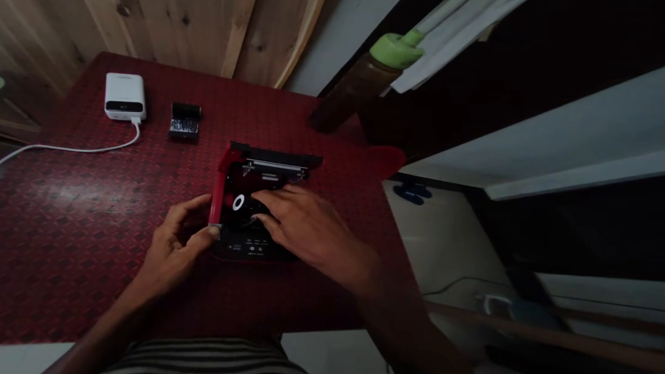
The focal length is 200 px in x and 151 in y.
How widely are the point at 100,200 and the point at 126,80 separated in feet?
1.064

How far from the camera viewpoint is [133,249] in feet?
0.622

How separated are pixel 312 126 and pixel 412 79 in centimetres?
45.0

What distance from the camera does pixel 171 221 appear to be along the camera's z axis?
17.5 centimetres

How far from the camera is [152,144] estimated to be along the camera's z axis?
0.885 ft

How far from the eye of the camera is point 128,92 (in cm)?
25.2

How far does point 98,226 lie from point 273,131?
0.433 meters

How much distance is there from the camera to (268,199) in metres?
0.213

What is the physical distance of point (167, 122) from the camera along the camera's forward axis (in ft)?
1.013

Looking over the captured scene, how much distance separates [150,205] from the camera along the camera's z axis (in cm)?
22.6

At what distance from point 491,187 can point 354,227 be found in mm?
2388

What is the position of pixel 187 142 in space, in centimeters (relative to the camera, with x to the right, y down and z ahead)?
(-26.8, -12.1, 31.7)

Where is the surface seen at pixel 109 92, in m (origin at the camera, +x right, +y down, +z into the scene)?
(-0.387, -0.242, 0.233)

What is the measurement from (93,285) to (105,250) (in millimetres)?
57

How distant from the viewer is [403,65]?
436 millimetres

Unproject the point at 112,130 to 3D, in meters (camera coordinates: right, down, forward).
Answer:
(-0.379, -0.145, 0.231)

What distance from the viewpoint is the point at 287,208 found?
0.649ft
